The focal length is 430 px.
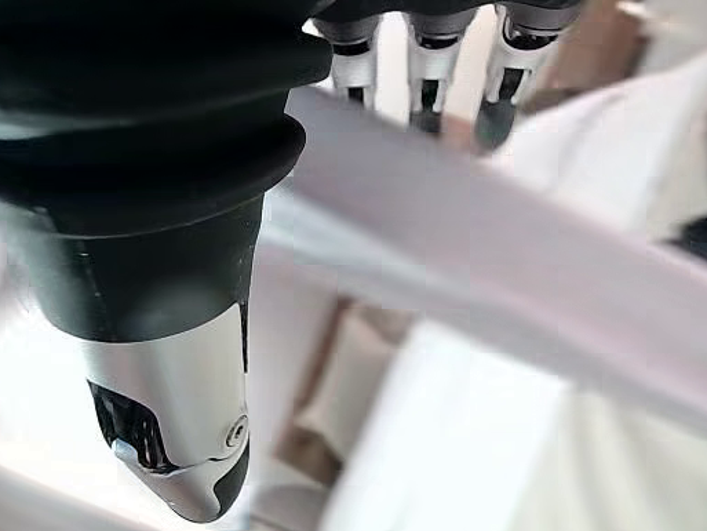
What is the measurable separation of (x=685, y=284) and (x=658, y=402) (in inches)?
1.16

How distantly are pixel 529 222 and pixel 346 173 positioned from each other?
43 millimetres

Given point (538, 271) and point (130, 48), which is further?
point (538, 271)

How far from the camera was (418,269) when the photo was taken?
0.096 metres

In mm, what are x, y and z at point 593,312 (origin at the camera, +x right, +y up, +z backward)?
(55, -11, -99)

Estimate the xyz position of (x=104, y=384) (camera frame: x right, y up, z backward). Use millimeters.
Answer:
(-42, -20, -75)

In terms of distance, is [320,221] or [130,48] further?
[320,221]

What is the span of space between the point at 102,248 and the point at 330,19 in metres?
0.075

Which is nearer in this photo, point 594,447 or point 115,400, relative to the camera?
point 115,400

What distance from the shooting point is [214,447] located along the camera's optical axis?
85 mm

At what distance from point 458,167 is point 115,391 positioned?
8.3 cm

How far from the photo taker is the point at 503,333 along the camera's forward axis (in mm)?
103

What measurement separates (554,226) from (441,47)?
6.2 cm

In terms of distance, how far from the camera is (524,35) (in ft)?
0.394

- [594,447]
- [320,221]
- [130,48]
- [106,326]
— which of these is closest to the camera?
[130,48]

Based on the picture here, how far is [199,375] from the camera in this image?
0.077 metres

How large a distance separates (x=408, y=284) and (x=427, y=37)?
6.9cm

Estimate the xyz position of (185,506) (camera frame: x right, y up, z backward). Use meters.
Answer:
(-0.035, -0.051, -0.093)

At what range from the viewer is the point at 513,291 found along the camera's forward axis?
3.83 inches

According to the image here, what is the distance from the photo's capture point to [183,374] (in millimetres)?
76

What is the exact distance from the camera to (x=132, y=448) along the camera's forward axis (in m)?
0.081

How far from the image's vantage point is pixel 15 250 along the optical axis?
0.062 meters

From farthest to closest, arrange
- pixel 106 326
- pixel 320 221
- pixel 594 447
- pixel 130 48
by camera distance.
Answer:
pixel 594 447 → pixel 320 221 → pixel 106 326 → pixel 130 48
